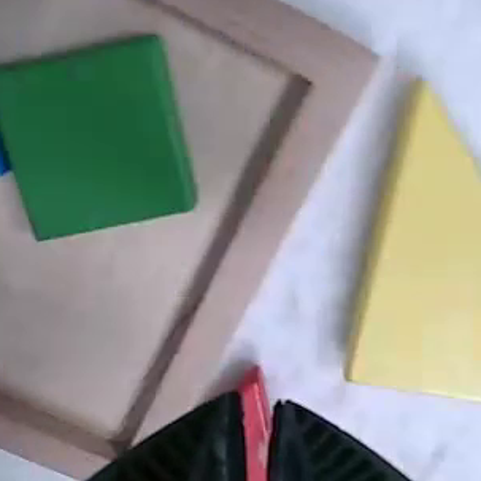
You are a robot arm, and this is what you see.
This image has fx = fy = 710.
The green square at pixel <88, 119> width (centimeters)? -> About 3.5cm
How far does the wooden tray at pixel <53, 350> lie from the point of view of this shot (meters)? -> About 0.171m
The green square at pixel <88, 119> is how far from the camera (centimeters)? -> About 14.1cm
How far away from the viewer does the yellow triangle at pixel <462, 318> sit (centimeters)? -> About 15.8cm
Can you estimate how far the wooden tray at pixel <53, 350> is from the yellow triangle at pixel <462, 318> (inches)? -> About 3.8in
